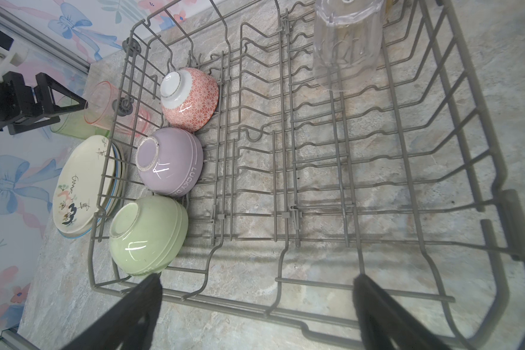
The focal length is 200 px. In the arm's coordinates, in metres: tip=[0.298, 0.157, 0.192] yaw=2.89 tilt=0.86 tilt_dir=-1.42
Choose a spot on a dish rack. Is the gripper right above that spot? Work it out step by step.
Dish rack: at (357, 181)
Spot straight below the gripper: (315, 255)
Error right in the picture ≈ 0.059 m
Error up in the picture ≈ 0.080 m
Picture right, in the arm's axes = (cos(yaw), sin(yaw)) = (cos(2.89), sin(2.89)) = (-0.969, 0.249)
Picture up, in the arm's axes = (-sin(yaw), cos(yaw)) = (-0.249, -0.969)
Move = error right × picture right + error up × picture up = 0.059 × (-0.969, 0.249) + 0.080 × (-0.249, -0.969) = (-0.077, -0.063) m
Target = tip + move = (0.298, 0.157) + (-0.077, -0.063) = (0.221, 0.094) m
Distance to move = √((-0.077)² + (-0.063)²) = 0.099 m
Lined up (within 0.02 m)? 0.099 ≥ 0.02, so no
